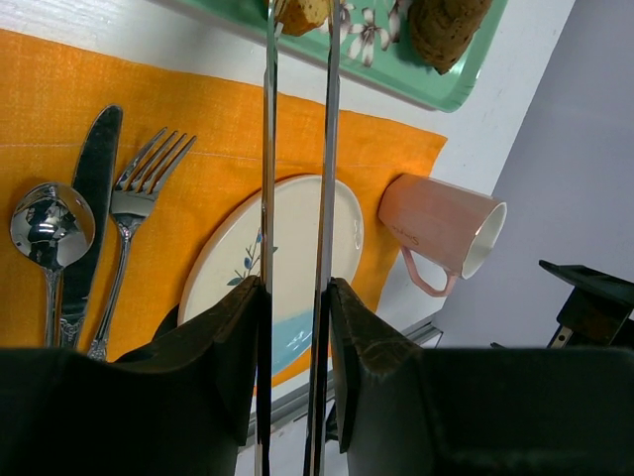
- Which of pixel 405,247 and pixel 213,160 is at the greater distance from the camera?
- pixel 405,247
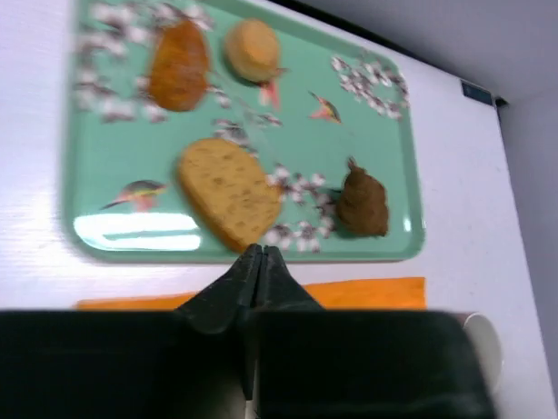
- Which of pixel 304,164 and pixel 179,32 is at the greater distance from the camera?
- pixel 304,164
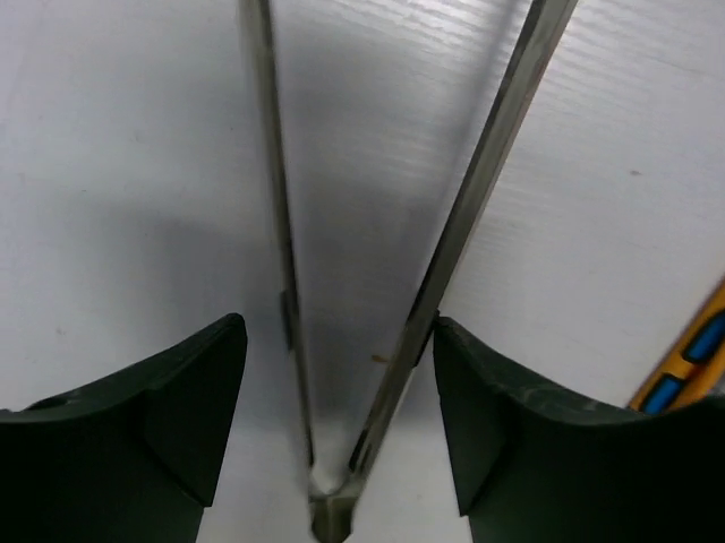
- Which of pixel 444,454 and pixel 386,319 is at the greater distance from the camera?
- pixel 444,454
